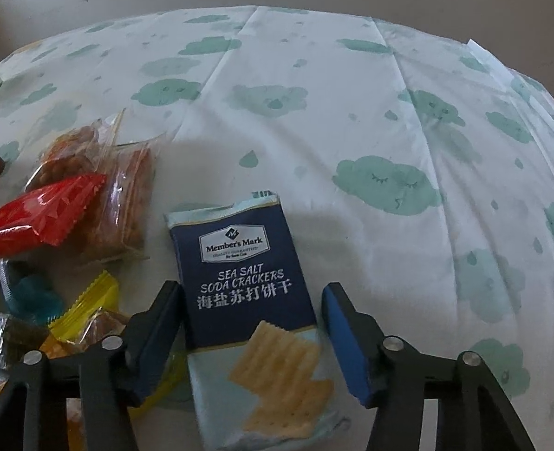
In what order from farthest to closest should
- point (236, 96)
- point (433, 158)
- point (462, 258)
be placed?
point (236, 96)
point (433, 158)
point (462, 258)

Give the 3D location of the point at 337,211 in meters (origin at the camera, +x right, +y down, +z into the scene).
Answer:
(0.034, -0.008, 0.155)

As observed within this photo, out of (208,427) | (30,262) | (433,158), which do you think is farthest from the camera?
(433,158)

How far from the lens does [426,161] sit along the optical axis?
0.583 feet

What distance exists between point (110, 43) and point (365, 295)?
444 millimetres

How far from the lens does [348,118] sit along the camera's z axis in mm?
198

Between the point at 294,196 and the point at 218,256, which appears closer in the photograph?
the point at 218,256

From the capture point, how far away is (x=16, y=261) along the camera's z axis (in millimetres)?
104

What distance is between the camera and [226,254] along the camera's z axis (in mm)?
119

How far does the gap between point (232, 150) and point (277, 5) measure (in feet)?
3.286

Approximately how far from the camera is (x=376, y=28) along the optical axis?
1.036 ft

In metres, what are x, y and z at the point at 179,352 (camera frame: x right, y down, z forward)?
(-0.040, 0.055, 0.109)

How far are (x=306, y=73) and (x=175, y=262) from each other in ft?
0.652

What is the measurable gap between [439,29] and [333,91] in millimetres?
1002

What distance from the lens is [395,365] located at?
0.068 metres

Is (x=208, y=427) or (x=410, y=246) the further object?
(x=410, y=246)

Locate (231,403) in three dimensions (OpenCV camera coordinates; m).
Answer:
(-0.015, 0.065, 0.088)

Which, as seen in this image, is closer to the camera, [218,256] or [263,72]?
[218,256]

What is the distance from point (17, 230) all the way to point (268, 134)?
0.163 m

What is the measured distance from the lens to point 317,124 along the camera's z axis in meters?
0.192

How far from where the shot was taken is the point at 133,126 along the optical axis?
0.191 metres

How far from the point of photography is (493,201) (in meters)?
0.162

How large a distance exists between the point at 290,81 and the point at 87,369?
9.48 inches
